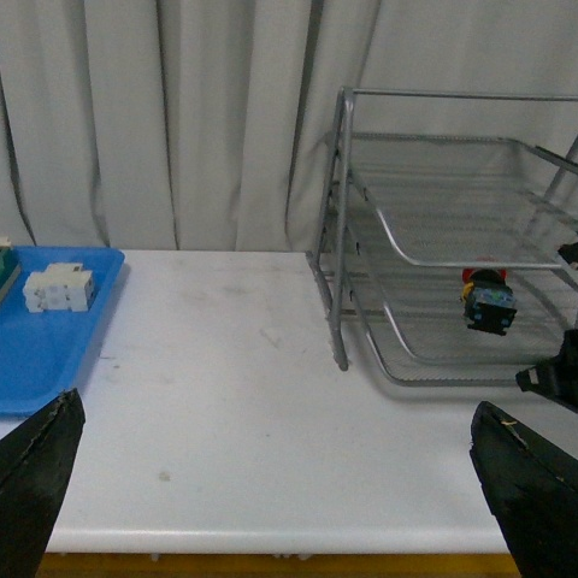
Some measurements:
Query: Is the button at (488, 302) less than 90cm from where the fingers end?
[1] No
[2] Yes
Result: 2
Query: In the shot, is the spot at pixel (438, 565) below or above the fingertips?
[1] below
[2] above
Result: 1
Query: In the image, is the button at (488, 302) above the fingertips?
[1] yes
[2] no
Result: 1
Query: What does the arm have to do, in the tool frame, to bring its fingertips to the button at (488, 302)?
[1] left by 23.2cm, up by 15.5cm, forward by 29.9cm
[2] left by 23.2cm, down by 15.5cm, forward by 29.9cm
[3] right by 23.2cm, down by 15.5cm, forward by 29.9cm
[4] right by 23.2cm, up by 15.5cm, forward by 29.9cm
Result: 3
